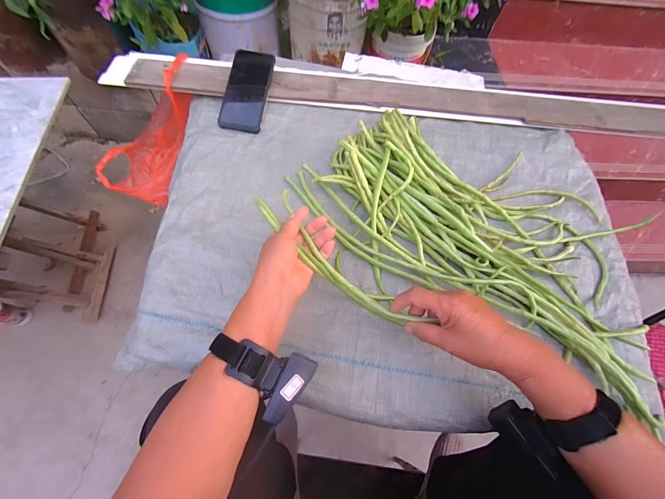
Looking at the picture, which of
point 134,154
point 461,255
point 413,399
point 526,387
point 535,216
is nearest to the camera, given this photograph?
point 526,387

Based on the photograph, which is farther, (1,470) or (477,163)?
(1,470)

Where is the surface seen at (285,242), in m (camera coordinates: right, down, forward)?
(-0.056, -0.008, 0.347)

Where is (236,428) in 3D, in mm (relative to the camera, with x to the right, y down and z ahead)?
(-88, 164, 269)

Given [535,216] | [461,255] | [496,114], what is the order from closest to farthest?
[461,255] → [535,216] → [496,114]

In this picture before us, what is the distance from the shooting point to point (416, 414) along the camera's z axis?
38.1 cm

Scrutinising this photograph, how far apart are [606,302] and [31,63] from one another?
188.8 centimetres

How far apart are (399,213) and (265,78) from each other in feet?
1.231

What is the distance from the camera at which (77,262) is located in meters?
1.098

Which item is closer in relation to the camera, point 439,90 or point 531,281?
point 531,281

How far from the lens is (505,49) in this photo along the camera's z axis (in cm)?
120.9

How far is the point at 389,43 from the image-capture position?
1.054m

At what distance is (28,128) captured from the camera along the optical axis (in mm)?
811

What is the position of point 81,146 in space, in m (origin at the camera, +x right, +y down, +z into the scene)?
(-1.234, -0.508, 1.440)

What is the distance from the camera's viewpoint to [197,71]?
0.581 metres

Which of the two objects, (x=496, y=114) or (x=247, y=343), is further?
(x=496, y=114)

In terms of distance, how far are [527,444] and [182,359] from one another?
0.408m

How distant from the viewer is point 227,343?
0.291 m

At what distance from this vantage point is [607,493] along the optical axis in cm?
25.6

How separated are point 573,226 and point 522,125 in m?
0.222

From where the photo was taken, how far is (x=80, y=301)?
1069 mm

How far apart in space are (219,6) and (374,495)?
4.573 ft

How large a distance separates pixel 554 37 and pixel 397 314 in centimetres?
155.1
